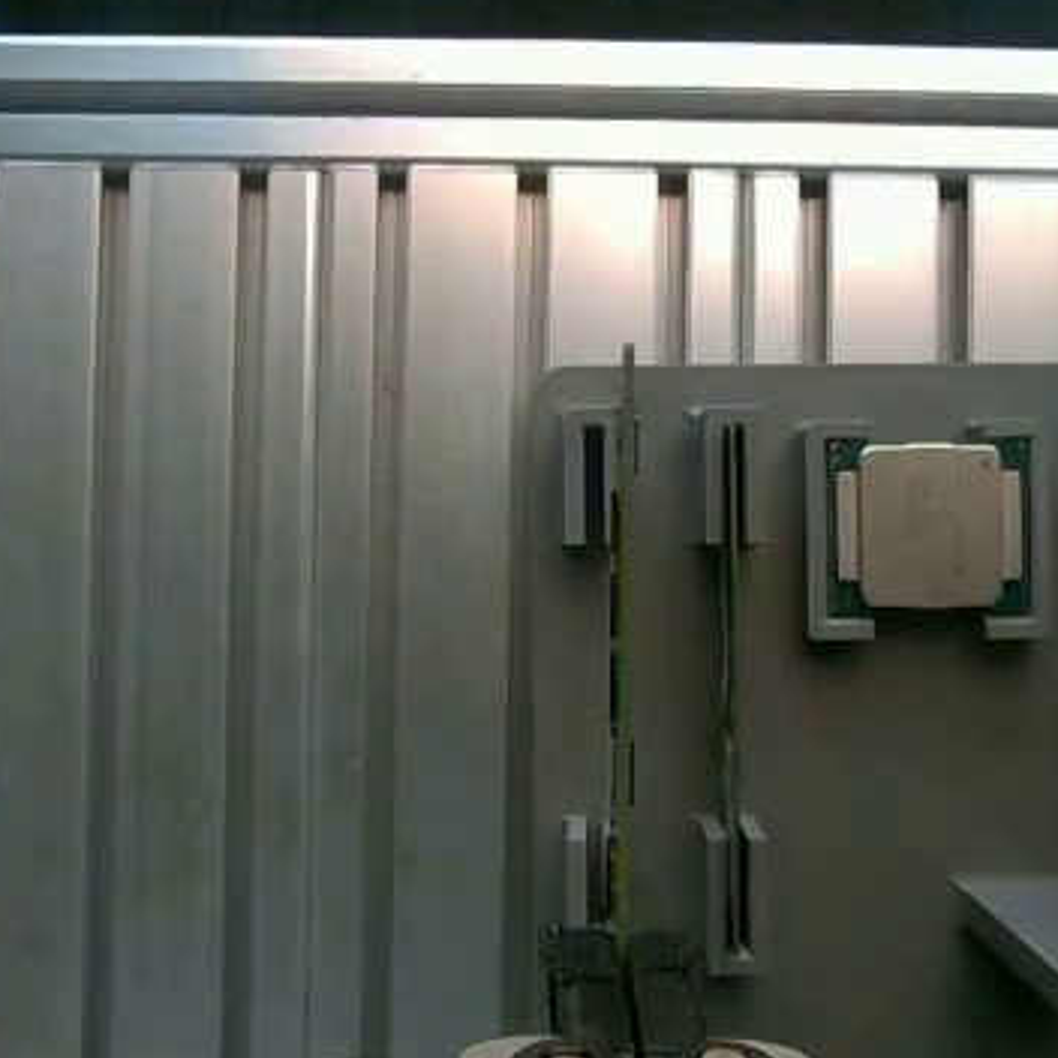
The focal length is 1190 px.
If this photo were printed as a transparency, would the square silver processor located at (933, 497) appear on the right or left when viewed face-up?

right

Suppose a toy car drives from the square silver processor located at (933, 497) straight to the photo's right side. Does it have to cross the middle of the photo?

no

